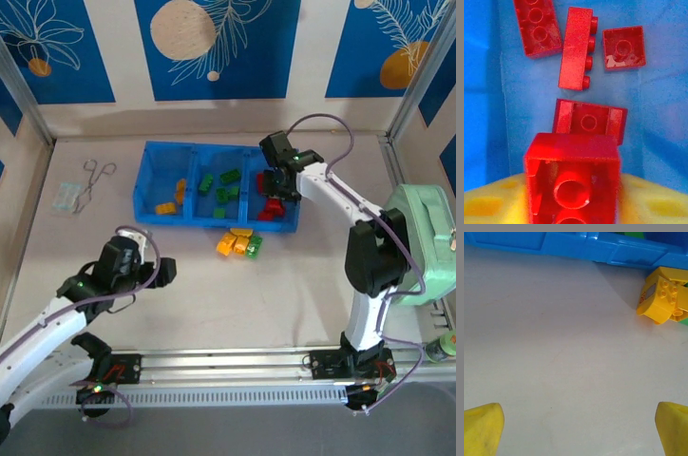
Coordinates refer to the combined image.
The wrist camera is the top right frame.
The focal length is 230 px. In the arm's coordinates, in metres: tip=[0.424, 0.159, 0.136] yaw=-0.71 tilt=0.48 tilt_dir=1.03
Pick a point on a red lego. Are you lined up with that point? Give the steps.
Red lego: pixel (573, 190)
Going straight down, the gripper lands at: (574, 185)
Gap right in the picture ≈ 0.000 m
Gap up in the picture ≈ 0.001 m
Picture right, in the arm's axes = (cos(yaw), sin(yaw)) = (cos(-0.71), sin(-0.71)) = (0.758, -0.652)
Picture up, in the arm's axes = (-sin(yaw), cos(yaw)) = (0.652, 0.758)
Move = gap right × picture right + gap up × picture up = 0.000 × (0.758, -0.652) + 0.001 × (0.652, 0.758) = (0.001, 0.001) m
Goal = tip + move = (0.424, 0.159) + (0.001, 0.001) = (0.425, 0.160) m
Distance to move = √(0.001² + 0.001²) = 0.001 m
Lined up (within 0.02 m)? 0.001 < 0.02, so yes
